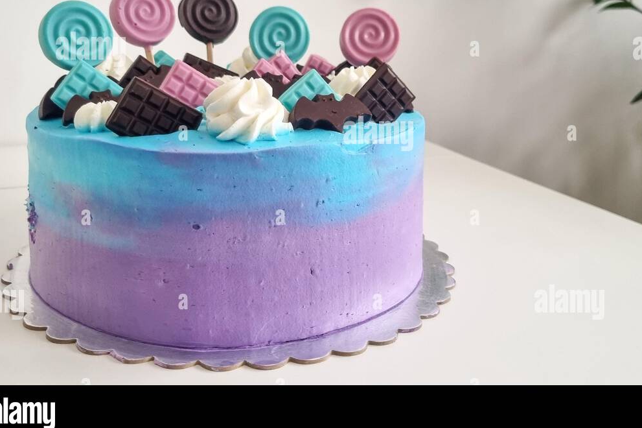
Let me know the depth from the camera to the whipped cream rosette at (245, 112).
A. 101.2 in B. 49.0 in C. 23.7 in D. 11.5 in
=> C
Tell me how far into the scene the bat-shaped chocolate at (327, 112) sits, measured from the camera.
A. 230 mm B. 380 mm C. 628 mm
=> C
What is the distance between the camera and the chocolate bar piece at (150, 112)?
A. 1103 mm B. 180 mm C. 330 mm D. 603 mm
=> D
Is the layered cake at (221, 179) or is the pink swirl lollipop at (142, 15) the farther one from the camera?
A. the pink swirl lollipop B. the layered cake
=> A
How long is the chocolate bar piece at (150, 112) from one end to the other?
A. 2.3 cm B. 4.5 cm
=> B
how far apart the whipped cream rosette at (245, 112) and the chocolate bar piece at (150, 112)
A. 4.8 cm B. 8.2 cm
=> A
